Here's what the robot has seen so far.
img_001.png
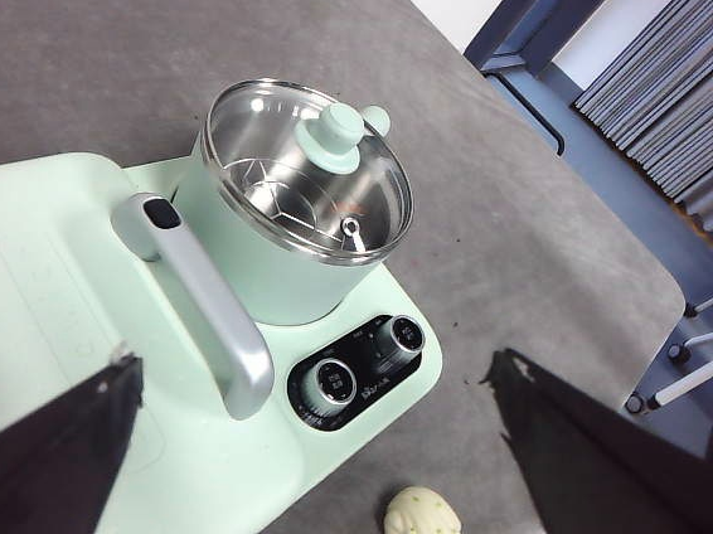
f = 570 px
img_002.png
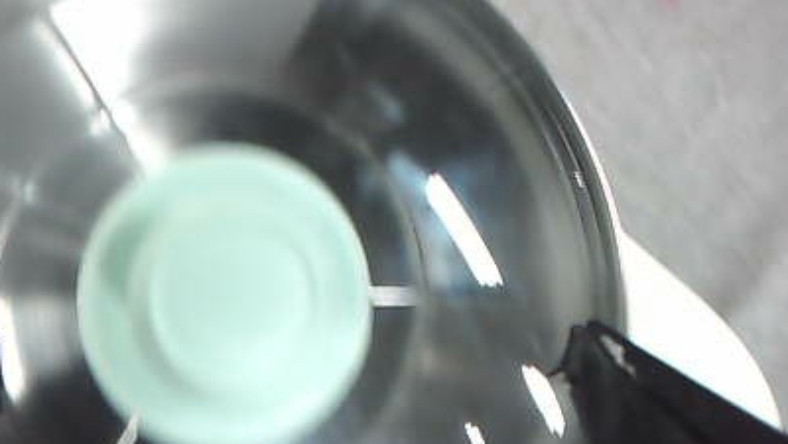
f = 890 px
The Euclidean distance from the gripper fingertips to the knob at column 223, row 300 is 0.013 meters.
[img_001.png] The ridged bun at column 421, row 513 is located 0.334 meters from the end effector's fingertips.
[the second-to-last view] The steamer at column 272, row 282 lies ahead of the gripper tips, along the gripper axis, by 0.226 meters.
